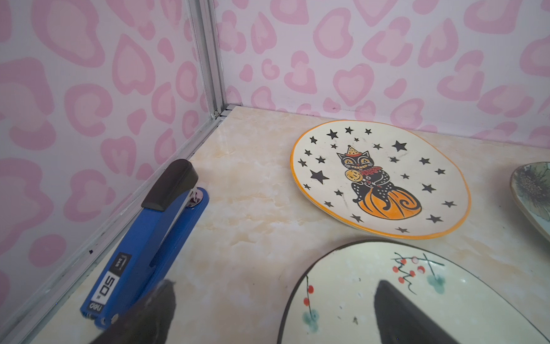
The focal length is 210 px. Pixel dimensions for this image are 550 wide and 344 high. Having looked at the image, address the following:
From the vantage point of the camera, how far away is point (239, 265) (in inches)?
8.26

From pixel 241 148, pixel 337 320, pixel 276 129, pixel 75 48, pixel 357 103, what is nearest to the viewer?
pixel 337 320

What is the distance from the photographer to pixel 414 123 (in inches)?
16.68

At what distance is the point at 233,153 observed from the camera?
1.116 feet

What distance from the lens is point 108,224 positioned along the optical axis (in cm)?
29.7

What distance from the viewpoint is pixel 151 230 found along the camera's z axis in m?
0.184

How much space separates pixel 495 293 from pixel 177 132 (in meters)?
0.472

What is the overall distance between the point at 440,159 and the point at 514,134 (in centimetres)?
22.8

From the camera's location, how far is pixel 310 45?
0.393m

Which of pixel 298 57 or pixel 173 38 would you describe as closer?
pixel 173 38

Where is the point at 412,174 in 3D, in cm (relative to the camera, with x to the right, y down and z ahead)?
(19.1, 0.3, 29.3)

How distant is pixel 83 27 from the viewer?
0.764 feet

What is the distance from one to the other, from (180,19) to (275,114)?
228 millimetres

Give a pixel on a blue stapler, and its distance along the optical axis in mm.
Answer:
(149, 245), 183 mm

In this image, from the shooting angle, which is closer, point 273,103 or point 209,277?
point 209,277

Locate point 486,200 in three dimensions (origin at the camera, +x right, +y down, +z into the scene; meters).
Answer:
(0.274, 0.034, 0.275)

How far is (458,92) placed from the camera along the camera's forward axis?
14.72 inches

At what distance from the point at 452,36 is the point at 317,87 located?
8.68 inches
